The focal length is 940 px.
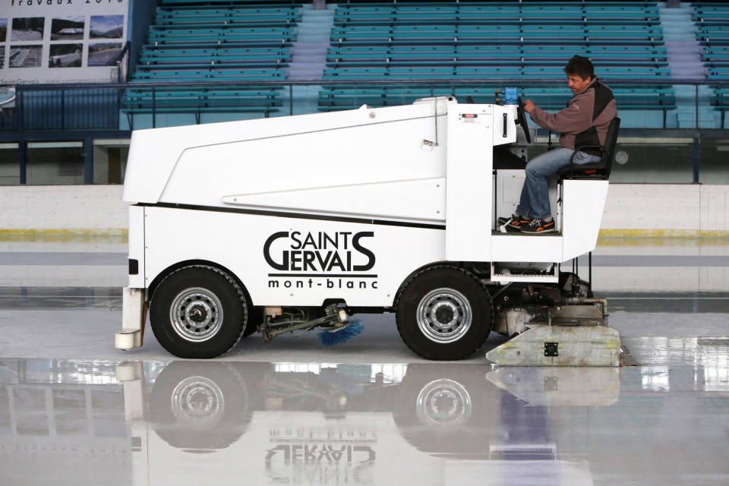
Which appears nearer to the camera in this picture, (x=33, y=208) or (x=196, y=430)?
(x=196, y=430)

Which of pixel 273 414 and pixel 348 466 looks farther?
pixel 273 414

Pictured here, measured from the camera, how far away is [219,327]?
682cm

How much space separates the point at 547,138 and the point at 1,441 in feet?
15.6

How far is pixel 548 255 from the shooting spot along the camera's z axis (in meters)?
6.55

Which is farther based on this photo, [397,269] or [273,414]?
[397,269]

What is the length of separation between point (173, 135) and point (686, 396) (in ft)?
12.8

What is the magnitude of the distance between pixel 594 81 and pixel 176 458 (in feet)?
13.5

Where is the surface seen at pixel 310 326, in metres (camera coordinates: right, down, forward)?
(-0.39, 0.62, 6.95)

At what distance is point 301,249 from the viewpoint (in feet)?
22.2

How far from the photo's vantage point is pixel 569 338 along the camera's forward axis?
6.45m

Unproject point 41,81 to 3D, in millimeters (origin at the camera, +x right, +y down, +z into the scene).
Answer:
(-9614, -4801, 28062)

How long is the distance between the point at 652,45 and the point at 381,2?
8561mm

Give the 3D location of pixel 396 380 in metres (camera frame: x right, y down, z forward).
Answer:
(0.21, 0.89, 6.13)

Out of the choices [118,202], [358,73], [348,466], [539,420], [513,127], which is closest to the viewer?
[348,466]

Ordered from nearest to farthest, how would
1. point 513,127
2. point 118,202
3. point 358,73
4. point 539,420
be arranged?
1. point 539,420
2. point 513,127
3. point 118,202
4. point 358,73

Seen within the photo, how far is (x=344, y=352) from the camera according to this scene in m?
7.27

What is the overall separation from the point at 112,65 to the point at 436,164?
2277 centimetres

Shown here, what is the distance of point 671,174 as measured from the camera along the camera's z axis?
21.6 m

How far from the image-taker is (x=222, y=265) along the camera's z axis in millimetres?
6824

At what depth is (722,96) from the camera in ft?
71.8

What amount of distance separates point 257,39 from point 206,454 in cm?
2549

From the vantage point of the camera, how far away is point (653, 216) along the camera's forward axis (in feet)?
70.3
